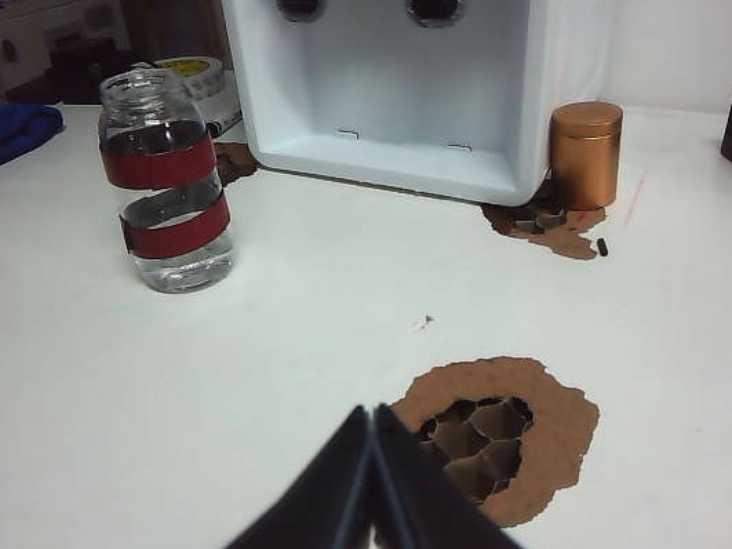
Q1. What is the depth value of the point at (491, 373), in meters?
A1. 0.325 meters

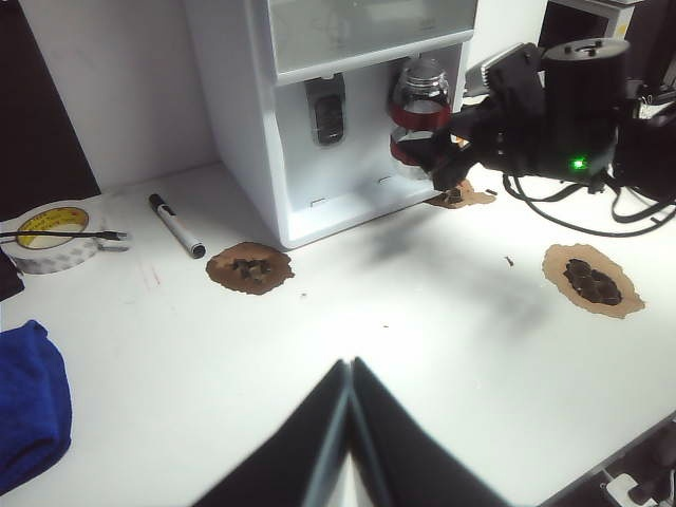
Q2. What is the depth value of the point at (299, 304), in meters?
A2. 0.524 meters

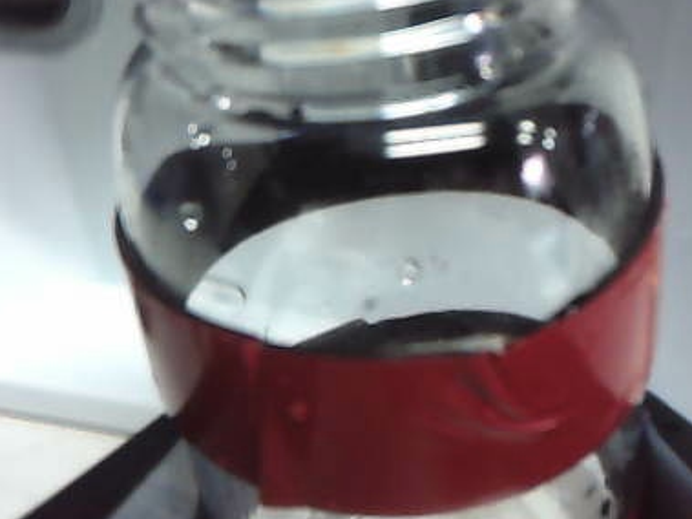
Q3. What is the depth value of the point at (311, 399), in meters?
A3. 0.074 meters

